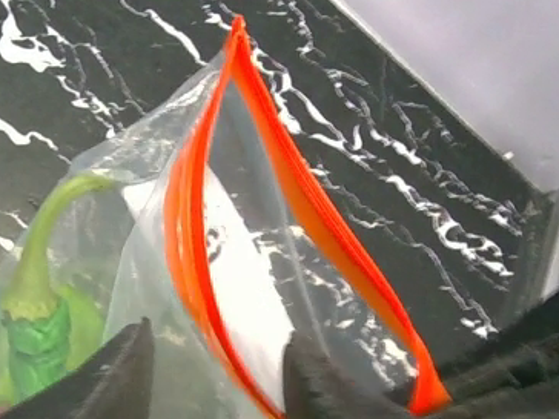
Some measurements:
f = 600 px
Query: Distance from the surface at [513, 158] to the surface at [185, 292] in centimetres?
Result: About 55cm.
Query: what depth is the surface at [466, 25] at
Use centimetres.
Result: About 57cm.
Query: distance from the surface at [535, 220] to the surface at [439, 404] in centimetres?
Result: About 50cm.
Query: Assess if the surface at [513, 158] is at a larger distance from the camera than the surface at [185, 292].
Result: Yes.
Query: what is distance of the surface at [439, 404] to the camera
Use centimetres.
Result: About 15cm.
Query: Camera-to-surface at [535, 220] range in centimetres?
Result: About 61cm.
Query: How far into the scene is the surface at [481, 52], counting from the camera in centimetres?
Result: About 58cm.
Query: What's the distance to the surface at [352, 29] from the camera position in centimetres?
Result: About 54cm.
